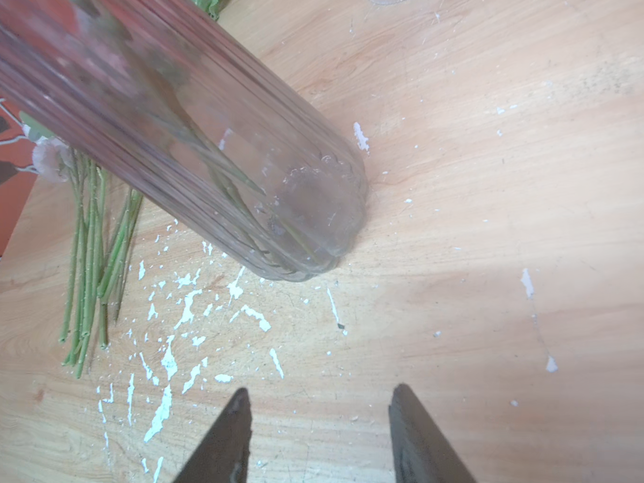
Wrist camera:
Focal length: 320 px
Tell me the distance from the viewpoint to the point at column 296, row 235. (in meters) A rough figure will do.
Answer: About 0.17 m.
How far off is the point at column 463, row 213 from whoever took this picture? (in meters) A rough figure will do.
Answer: About 0.17 m.
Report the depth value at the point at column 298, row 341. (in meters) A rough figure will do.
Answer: About 0.20 m.
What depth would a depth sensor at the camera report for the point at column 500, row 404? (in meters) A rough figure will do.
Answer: About 0.14 m.
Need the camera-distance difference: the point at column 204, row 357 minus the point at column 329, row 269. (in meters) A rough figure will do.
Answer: About 0.04 m.
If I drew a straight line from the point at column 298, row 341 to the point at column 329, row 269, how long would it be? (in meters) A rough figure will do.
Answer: About 0.05 m.
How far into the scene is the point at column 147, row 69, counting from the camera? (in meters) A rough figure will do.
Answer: About 0.10 m.
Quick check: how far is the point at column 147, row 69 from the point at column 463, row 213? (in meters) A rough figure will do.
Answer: About 0.16 m.
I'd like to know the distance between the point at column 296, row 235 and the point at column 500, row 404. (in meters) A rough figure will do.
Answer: About 0.12 m.
